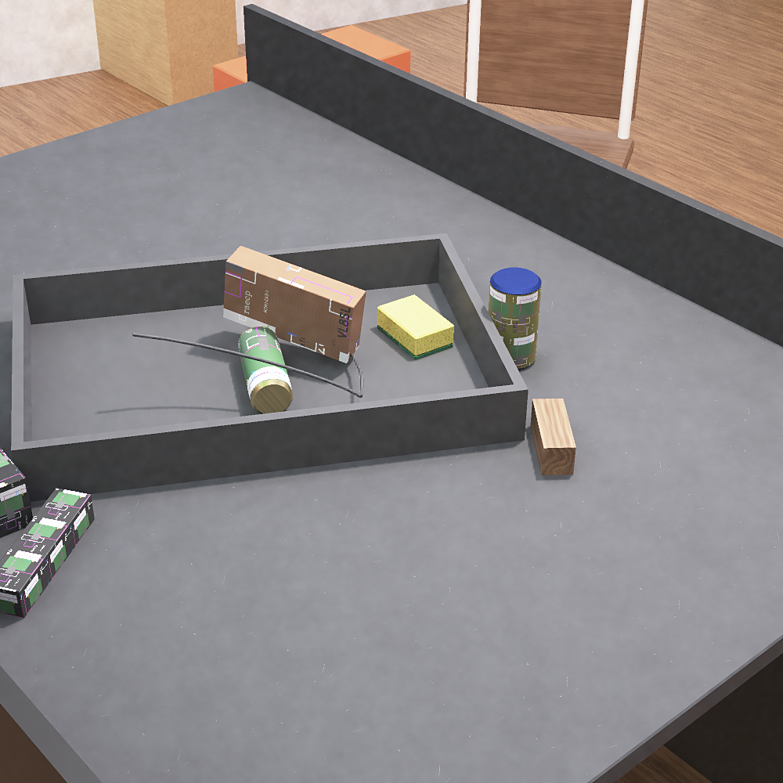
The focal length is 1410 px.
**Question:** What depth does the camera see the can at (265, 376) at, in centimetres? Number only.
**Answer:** 173

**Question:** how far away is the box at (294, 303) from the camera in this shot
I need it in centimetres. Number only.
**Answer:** 180

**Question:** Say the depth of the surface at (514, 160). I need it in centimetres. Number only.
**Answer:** 217

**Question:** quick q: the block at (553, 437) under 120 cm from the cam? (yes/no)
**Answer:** No.

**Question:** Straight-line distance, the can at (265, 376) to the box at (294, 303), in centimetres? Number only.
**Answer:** 12

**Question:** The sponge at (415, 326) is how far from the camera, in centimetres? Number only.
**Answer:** 186

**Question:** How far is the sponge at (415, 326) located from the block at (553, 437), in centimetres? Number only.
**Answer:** 29

